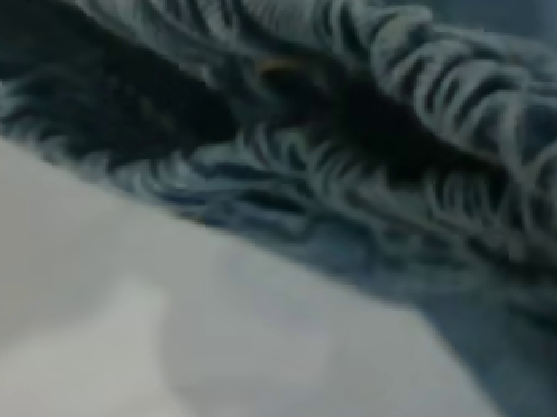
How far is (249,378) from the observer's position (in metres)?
0.299

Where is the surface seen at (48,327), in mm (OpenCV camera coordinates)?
(-61, 32, 269)

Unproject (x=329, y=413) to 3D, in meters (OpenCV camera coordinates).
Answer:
(0.016, 0.066, 0.315)

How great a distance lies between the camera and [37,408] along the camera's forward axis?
271mm

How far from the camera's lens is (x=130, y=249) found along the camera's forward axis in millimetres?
276

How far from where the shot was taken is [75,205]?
0.268 meters

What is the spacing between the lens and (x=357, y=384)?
318 mm

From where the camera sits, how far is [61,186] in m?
0.265

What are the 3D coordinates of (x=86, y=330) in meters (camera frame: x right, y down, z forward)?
(-0.052, 0.033, 0.274)

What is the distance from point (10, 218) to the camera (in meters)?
0.261

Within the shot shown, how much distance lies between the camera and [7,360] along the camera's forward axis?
10.45 inches

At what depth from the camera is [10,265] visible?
0.862 ft
